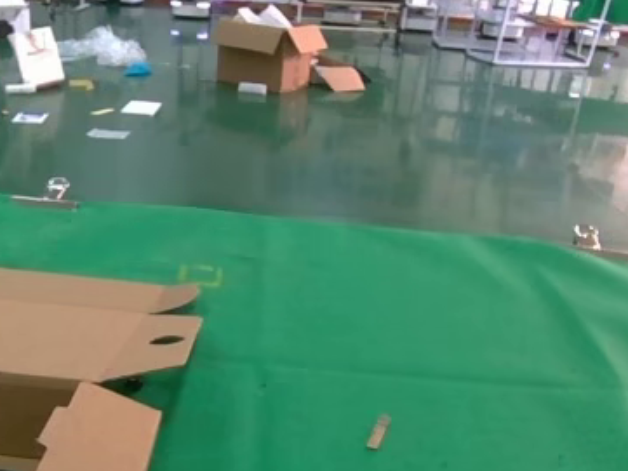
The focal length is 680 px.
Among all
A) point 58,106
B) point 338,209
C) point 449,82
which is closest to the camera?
point 338,209

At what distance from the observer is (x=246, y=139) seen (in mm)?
3362

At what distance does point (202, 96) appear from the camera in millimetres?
3883

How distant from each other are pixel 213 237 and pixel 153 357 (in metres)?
0.272

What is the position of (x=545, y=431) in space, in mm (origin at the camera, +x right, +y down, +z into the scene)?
(155, 134, 484)

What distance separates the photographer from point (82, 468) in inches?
12.43

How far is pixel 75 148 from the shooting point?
3.044m

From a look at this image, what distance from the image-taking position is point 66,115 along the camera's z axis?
11.253 feet

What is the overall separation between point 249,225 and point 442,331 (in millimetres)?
246

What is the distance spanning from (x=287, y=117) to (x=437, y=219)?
4.184ft

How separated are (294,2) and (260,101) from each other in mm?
1850

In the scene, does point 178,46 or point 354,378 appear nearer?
point 354,378

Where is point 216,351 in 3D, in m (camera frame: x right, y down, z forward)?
(-0.075, 0.090, 0.519)

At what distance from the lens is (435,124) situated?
3.828 metres

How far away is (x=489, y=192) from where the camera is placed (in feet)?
10.025

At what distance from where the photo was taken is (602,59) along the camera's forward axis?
5670mm

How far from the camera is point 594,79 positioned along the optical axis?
509.2cm

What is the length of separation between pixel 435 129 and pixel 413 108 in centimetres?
36.2

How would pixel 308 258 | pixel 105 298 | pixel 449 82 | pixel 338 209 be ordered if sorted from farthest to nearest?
pixel 449 82, pixel 338 209, pixel 308 258, pixel 105 298

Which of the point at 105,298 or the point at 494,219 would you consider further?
the point at 494,219

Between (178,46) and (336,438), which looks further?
(178,46)

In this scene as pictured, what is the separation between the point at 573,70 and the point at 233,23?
8.711 feet

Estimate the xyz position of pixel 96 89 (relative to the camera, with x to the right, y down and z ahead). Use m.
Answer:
(-1.260, -0.848, 3.830)
